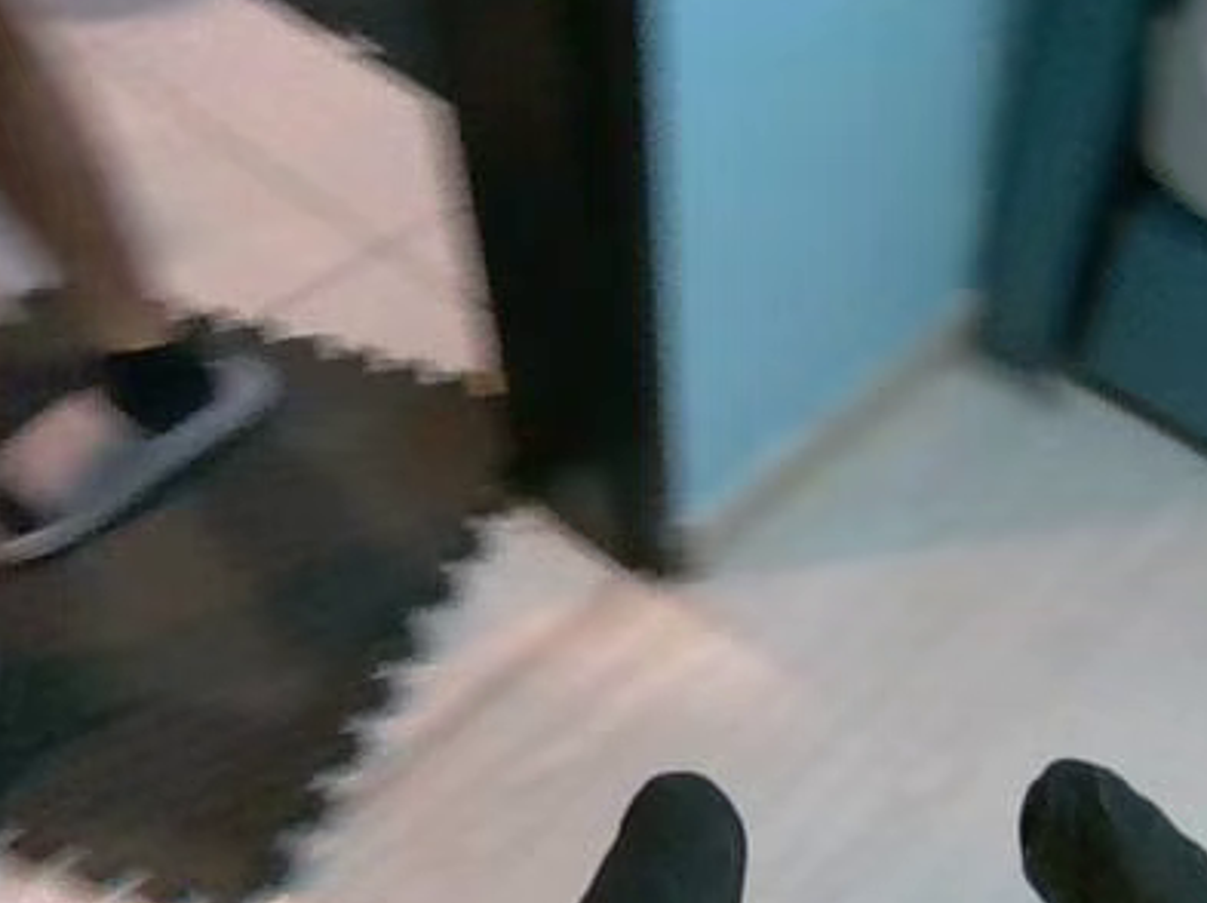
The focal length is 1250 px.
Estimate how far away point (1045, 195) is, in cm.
105.4
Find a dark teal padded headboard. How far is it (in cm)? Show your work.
Pixel: (1070, 124)
Edges: (1005, 115), (1138, 138)
Size in pixels = sqrt((1138 - 1005)^2 + (138 - 115)^2) = 135 px
Actual size: about 11.1 cm
Distance from the camera = focal length * actual size / size in pixels = 1250 * 11.1 / 135 = 102.8 cm
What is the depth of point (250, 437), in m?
1.077
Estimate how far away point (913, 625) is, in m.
1.034
